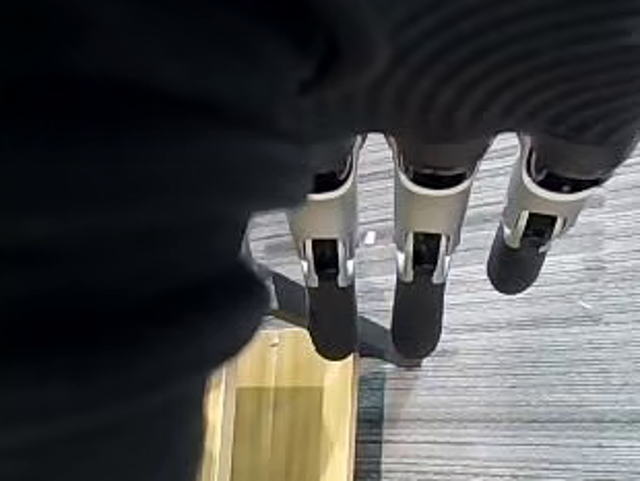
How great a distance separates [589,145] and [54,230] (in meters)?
0.073

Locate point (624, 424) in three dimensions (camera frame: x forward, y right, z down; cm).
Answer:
(50.8, 26.8, 15.8)

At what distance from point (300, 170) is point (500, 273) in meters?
0.130

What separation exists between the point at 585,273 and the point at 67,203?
586mm

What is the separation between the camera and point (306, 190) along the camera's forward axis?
0.218 feet

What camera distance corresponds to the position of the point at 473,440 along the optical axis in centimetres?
57.4

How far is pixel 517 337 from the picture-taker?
1.915 ft

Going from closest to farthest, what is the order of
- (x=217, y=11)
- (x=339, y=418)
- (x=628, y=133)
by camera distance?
(x=217, y=11) < (x=628, y=133) < (x=339, y=418)

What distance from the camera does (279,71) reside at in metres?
0.053

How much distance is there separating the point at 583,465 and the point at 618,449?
34 mm

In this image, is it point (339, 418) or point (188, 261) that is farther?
point (339, 418)

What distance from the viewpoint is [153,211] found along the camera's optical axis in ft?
0.160

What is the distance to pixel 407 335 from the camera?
0.604ft

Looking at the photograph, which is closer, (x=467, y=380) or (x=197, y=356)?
(x=197, y=356)

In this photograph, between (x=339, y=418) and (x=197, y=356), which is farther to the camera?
(x=339, y=418)

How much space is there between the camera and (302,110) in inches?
2.33

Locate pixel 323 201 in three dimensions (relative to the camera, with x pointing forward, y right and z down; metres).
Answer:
(0.128, 0.001, -0.007)

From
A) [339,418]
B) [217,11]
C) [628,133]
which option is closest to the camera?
[217,11]

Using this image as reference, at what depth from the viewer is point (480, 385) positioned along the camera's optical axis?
589 millimetres

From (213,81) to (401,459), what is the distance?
24.18 inches

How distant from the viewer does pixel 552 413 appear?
0.544 metres

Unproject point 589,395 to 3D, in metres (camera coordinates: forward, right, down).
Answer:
(0.531, 0.244, 0.137)

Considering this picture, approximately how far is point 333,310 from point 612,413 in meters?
0.462
